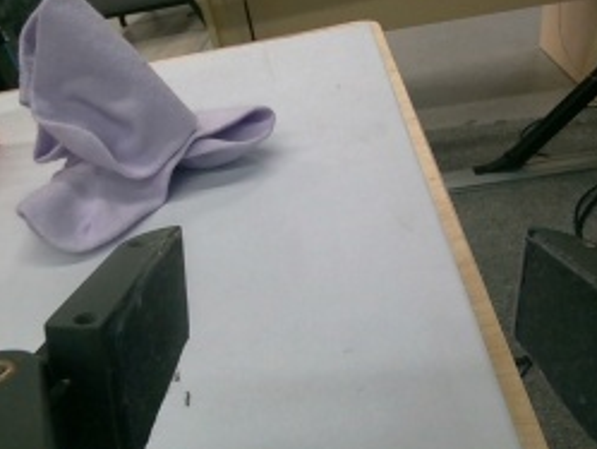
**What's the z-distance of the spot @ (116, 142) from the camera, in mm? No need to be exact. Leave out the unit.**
258

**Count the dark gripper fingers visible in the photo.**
two

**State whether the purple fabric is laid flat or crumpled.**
crumpled

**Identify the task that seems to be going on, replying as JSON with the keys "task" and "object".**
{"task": "handling a cloth on a table with a gripper", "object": "light purple cloth"}

